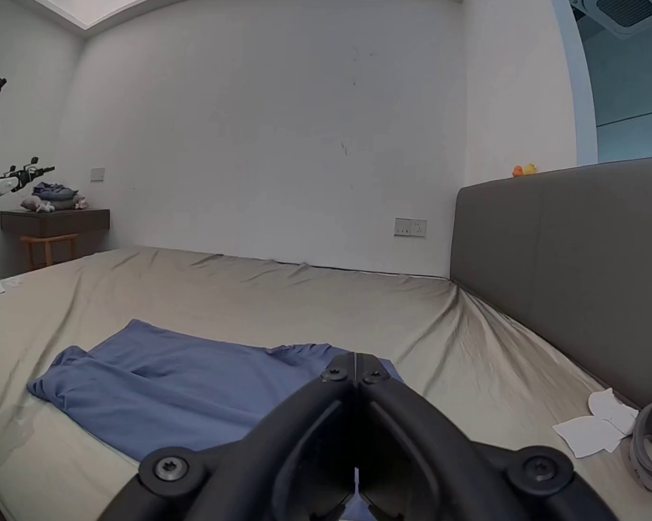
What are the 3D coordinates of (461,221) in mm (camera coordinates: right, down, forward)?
(681, -193, 1226)

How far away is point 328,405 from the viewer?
7.6 centimetres

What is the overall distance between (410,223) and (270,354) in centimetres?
107.6

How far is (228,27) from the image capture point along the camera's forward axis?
4.001 feet

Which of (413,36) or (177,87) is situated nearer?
(413,36)

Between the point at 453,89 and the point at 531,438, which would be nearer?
the point at 531,438

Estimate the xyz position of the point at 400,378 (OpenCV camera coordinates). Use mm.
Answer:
(142, 234, 482)

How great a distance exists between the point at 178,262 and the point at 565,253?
60.78 inches

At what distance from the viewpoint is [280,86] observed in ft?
4.217

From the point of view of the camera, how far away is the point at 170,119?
1.357m

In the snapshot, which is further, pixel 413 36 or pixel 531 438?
pixel 413 36

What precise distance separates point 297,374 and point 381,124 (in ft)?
4.224

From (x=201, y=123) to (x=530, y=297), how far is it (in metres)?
1.789

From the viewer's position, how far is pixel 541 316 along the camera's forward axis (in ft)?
1.920

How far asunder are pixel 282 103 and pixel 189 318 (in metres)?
1.200

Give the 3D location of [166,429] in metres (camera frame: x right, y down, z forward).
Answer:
(-0.241, 0.249, 0.306)

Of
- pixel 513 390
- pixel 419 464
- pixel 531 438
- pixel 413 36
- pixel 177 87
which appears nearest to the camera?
pixel 419 464

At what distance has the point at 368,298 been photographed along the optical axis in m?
0.979

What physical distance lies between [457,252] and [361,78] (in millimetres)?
1087

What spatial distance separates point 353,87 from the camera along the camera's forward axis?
1.259 metres

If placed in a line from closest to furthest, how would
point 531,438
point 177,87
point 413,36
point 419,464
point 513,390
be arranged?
point 419,464 < point 531,438 < point 513,390 < point 413,36 < point 177,87

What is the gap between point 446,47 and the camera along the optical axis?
45.38 inches

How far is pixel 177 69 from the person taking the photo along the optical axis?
1.290 metres
